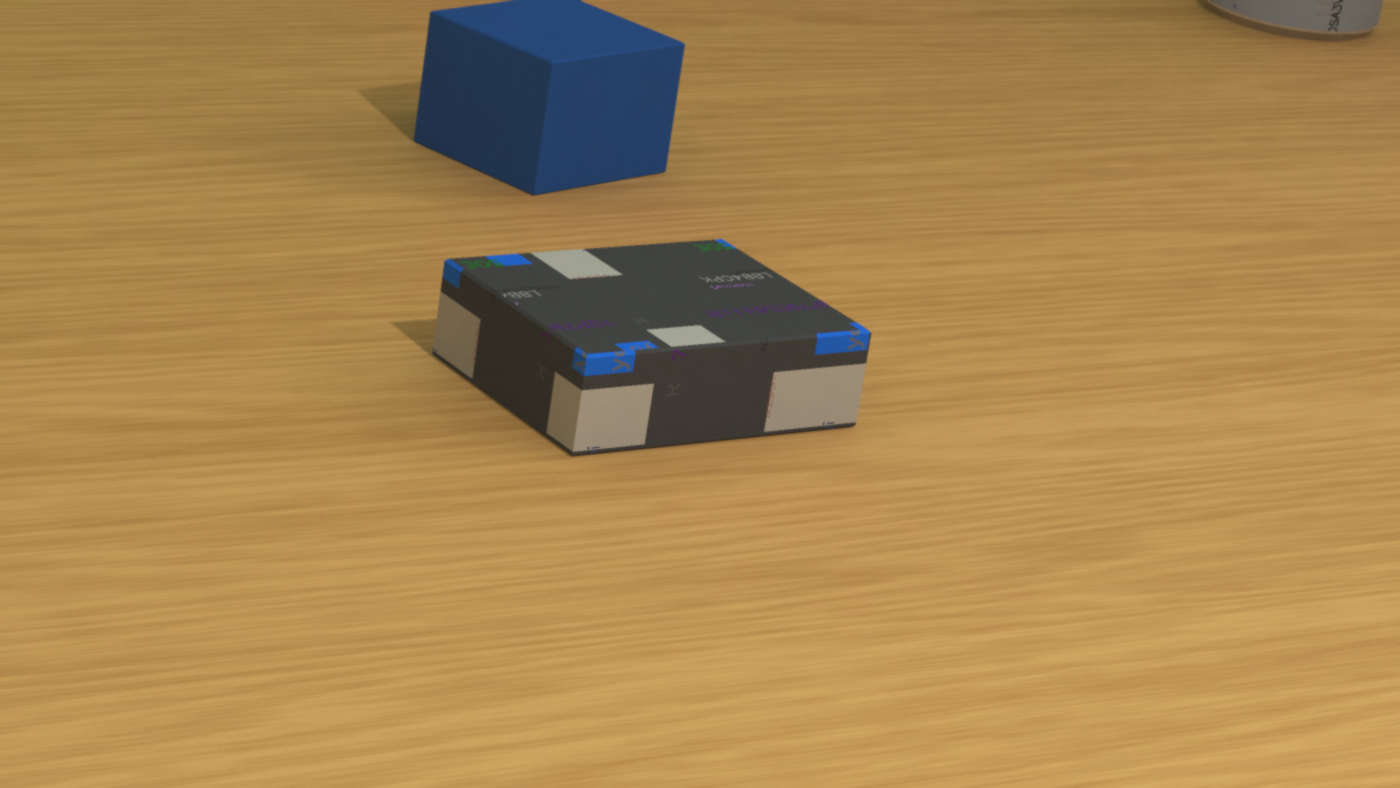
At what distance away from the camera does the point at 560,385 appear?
3.322 feet

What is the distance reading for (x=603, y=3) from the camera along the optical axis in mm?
1403

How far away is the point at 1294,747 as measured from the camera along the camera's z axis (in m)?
0.914

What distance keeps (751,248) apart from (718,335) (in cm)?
15.6

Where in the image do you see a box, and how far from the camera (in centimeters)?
(649,345), 101.5 centimeters

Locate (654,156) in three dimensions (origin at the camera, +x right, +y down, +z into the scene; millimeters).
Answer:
(-13, -70, 1230)

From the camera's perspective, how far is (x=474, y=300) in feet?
3.421

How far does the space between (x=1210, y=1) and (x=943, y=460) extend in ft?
1.658

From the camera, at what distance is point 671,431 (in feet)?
3.364

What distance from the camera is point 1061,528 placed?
1.015 meters

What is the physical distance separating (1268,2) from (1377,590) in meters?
0.520

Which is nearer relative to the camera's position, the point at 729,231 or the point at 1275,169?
the point at 729,231

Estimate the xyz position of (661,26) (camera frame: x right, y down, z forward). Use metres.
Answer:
(-0.013, -0.123, 1.387)

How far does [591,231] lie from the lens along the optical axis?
117.5 centimetres

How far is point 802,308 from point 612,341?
6.5 cm

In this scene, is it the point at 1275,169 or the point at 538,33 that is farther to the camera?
the point at 1275,169

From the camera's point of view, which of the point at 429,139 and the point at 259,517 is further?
the point at 429,139

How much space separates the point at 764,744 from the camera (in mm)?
875
